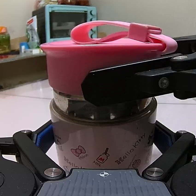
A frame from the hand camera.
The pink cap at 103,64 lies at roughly 8.2 centimeters from the camera.
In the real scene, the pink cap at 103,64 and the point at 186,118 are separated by 28.3 centimeters, point to point.
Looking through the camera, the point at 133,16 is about 102.9 centimeters away.
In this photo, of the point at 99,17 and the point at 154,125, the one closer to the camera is the point at 154,125.
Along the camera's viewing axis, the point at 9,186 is 5.4 centimeters out.
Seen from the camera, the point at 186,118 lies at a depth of 30.2 centimeters.
